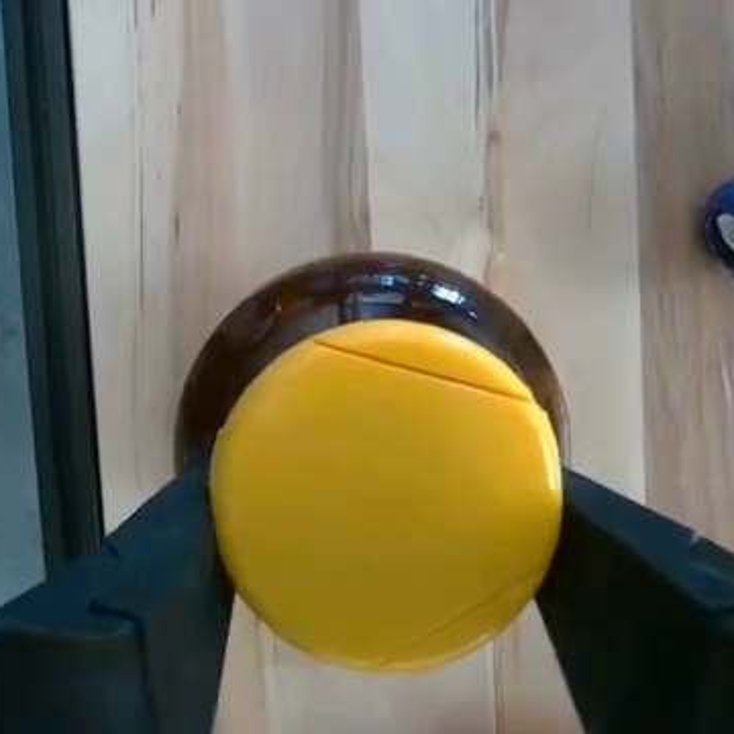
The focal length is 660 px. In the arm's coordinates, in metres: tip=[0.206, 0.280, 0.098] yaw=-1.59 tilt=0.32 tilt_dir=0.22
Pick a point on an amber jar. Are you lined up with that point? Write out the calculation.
Amber jar: at (374, 480)
Where the gripper would land: (386, 486)
Offset right in the image ≈ -0.002 m
Offset up in the image ≈ 0.006 m
Image right, in the arm's axes = (cos(yaw), sin(yaw)) = (cos(-1.59), sin(-1.59)) = (-0.019, -1.000)
Image up, in the arm's axes = (-sin(yaw), cos(yaw)) = (1.000, -0.019)
Move = offset right × image right + offset up × image up = -0.002 × (-0.019, -1.000) + 0.006 × (1.000, -0.019) = (0.006, 0.002) m
New position = tip + move = (0.206, 0.280) + (0.006, 0.002) = (0.212, 0.282) m
Distance to move = √(0.006² + 0.002²) = 0.006 m
Lined up (within 0.02 m)? 0.006 < 0.02, so yes
